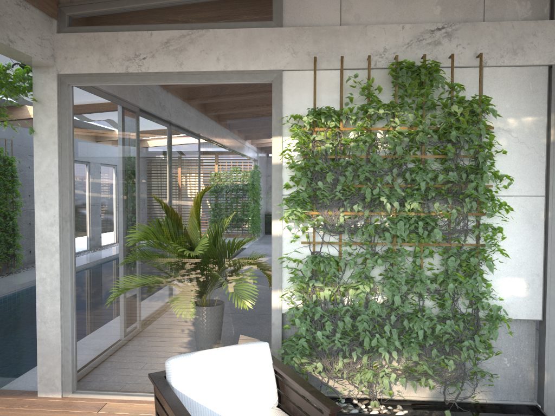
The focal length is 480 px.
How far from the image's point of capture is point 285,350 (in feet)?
12.8

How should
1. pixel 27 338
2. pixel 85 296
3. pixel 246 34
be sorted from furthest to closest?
pixel 27 338 > pixel 85 296 > pixel 246 34

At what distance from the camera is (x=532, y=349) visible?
372 cm

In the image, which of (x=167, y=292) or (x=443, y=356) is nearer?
(x=443, y=356)

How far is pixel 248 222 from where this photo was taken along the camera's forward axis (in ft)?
12.6

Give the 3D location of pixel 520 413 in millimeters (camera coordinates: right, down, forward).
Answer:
(1814, 1531, 3587)

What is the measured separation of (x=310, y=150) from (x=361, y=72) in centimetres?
73

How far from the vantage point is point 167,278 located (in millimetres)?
3912

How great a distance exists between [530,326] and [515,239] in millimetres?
704

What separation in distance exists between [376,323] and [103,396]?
2305 millimetres

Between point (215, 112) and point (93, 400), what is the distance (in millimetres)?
2543

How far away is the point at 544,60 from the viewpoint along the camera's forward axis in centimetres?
353

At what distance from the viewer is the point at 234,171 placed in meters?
3.83

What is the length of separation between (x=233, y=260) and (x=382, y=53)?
1979 mm

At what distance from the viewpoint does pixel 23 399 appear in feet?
12.9

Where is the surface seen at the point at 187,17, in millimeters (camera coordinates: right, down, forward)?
(-712, -1517, 3816)

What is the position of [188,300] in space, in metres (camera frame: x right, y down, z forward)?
(-0.72, 0.75, 3.90)

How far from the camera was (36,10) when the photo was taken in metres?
3.62

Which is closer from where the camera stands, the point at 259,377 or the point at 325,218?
the point at 259,377

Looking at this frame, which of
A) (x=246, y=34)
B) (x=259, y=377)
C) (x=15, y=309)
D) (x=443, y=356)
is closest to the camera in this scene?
(x=259, y=377)

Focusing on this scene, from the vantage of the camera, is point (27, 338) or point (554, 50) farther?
point (27, 338)

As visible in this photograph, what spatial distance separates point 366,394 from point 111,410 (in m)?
1.97

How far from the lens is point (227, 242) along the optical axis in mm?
3855
